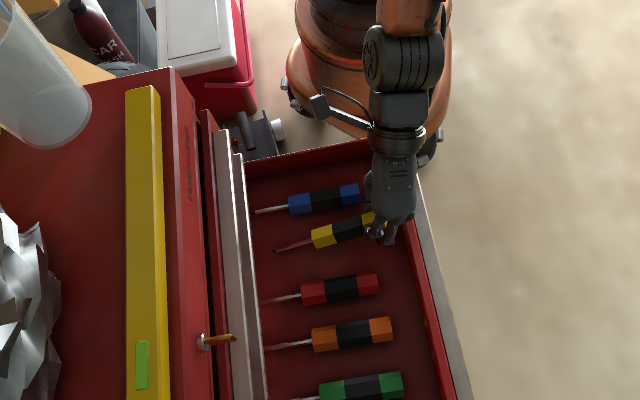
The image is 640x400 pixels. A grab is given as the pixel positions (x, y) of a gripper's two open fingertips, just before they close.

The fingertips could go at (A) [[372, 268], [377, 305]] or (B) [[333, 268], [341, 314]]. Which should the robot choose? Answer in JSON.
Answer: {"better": "B", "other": "off_balance"}

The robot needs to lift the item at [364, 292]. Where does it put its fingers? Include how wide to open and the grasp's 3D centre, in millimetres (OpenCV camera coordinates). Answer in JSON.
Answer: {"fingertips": [[337, 272], [343, 309]], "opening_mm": 51, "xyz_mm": [27, 119, 719]}

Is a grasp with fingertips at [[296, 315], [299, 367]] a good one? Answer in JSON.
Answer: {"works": false, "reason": "misses"}

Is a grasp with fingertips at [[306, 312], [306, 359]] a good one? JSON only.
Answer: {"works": false, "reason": "slips"}

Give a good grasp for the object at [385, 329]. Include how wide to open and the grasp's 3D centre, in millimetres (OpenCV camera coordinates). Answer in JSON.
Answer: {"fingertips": [[349, 315], [356, 356]], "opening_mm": 52, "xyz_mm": [42, 172, 694]}

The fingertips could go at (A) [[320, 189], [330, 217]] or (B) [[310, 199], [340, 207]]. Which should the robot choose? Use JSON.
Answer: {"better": "A", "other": "too_narrow"}

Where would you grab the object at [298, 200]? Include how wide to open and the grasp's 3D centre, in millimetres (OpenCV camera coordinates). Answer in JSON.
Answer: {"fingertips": [[304, 189], [348, 216]], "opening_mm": 77, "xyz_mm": [9, 4, 772]}

